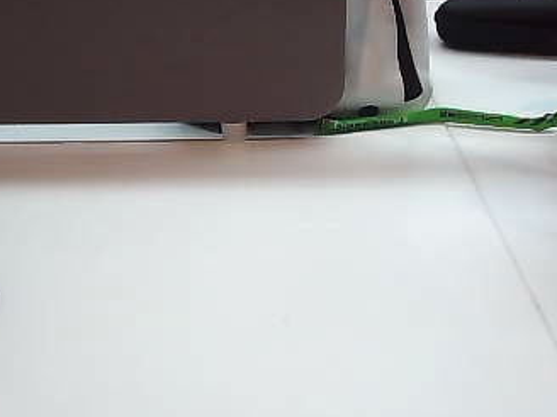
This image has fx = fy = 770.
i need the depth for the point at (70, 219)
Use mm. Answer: 566 mm
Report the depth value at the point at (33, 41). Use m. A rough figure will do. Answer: 0.68 m
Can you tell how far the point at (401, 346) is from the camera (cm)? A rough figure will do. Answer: 41 cm
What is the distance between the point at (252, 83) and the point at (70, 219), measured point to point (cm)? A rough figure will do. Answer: 21 cm
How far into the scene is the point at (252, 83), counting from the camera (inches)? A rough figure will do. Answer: 27 in
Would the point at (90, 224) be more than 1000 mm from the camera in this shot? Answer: nope
